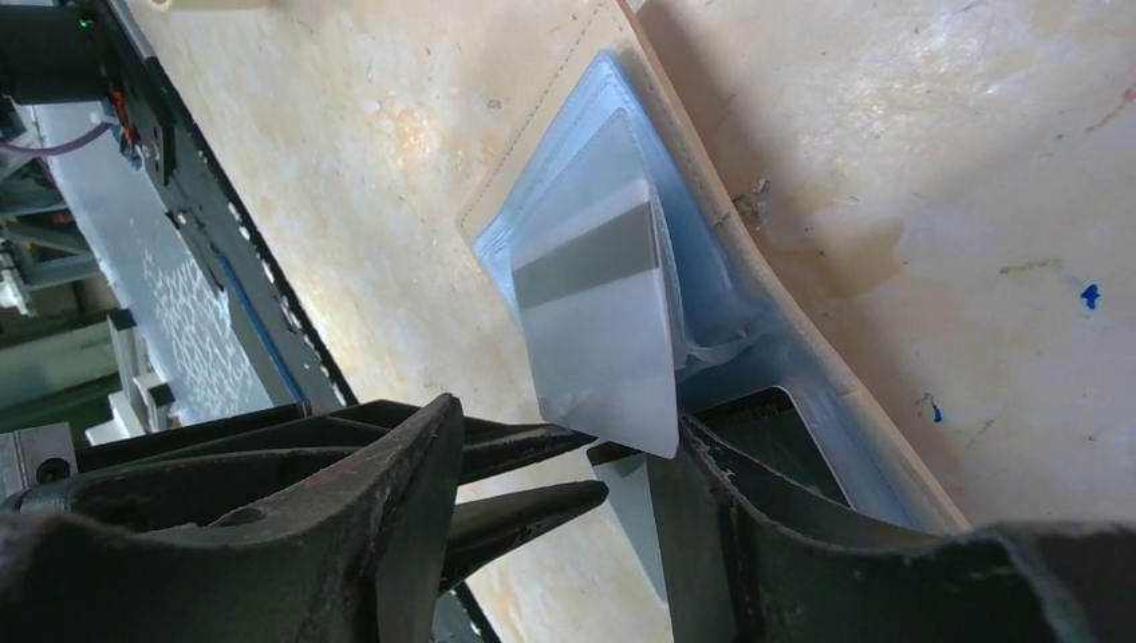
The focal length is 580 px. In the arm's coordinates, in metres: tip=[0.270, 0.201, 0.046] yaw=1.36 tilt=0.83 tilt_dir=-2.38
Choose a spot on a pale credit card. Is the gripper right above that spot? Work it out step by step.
Pale credit card: at (603, 323)
Spot straight below the gripper: (563, 399)
Error right in the image ~ 0.013 m
Error up in the image ~ 0.026 m
Image right, in the arm's axes = (cos(yaw), sin(yaw)) = (cos(1.36), sin(1.36)) = (0.209, 0.978)
Image up, in the arm's axes = (-sin(yaw), cos(yaw)) = (-0.978, 0.209)
Move = error right * image right + error up * image up = 0.013 * (0.209, 0.978) + 0.026 * (-0.978, 0.209) = (-0.023, 0.018) m
Goal = tip + move = (0.270, 0.201) + (-0.023, 0.018) = (0.247, 0.219) m
Length of the move = sqrt((-0.023)**2 + 0.018**2) = 0.029 m
Lined up (within 0.02 m)? 0.029 >= 0.02, so no
